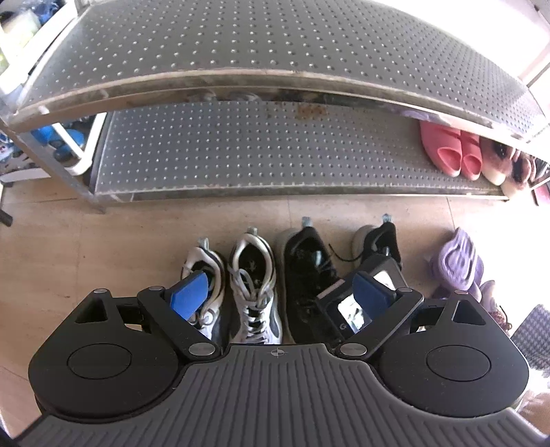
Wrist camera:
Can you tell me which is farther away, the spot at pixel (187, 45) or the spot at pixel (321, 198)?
The spot at pixel (321, 198) sits farther back.
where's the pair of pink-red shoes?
on the rack's lower shelf, right side
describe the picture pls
A black gripper with blue pads is pointed at several shoes on a tan floor, in front of a perforated metal rack with a few more shoes on it.
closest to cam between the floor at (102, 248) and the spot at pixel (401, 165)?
The floor at (102, 248) is closer to the camera.
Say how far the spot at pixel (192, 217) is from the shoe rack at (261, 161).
That's roughly 16.8 centimeters.
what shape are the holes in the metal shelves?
They're small and round.
